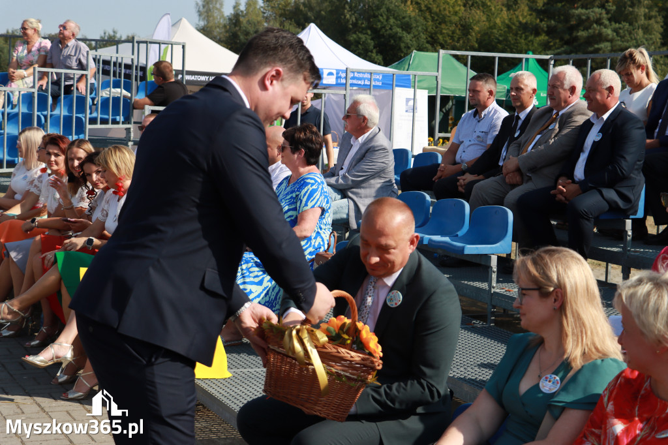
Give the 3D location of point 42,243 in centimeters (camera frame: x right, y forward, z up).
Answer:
(-239, 559, -17)

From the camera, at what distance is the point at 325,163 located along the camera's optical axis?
27.8 ft

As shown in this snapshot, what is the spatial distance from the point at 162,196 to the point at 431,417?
1.48 meters

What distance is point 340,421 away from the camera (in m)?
2.43

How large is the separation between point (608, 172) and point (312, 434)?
10.8 ft

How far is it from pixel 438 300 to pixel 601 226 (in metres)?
2.83

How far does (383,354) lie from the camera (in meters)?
2.71

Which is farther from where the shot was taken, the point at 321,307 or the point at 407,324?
the point at 407,324

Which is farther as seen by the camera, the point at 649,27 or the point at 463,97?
the point at 649,27

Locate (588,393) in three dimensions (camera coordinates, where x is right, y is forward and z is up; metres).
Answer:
(0.83, 2.23, -0.56)

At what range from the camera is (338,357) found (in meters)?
2.19

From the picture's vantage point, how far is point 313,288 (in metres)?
2.02

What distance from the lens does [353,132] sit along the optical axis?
6.74 m

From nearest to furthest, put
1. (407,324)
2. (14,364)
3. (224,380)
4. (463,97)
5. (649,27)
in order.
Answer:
(407,324) < (224,380) < (14,364) < (463,97) < (649,27)

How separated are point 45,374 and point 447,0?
50.3m

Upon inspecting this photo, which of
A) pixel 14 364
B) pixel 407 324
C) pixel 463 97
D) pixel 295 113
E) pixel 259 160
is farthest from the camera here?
pixel 463 97

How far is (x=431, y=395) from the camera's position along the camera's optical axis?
2.59 m

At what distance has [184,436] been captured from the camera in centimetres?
192

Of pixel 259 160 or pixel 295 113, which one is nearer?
pixel 259 160

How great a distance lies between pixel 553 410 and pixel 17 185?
6570mm

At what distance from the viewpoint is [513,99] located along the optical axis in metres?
6.07

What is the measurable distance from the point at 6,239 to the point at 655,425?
228 inches

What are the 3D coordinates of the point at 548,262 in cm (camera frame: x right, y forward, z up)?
(76, 240, -14)
